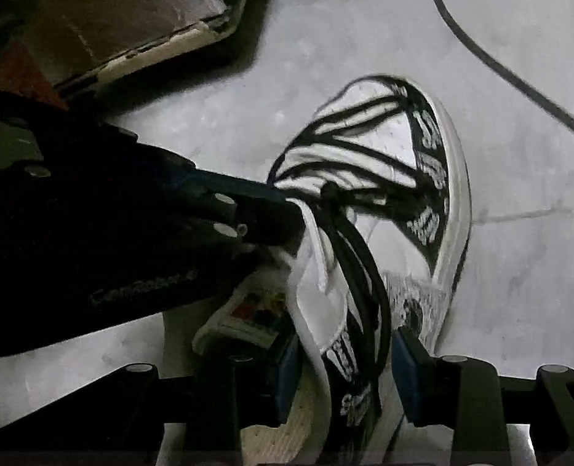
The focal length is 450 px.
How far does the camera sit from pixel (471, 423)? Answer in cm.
about 6.8cm
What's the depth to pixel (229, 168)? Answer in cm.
about 37.7cm
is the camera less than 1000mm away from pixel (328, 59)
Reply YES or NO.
YES
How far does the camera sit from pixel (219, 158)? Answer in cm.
about 38.7cm
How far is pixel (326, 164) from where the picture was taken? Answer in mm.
about 243mm
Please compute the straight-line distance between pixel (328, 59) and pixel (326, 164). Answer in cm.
about 19.4cm
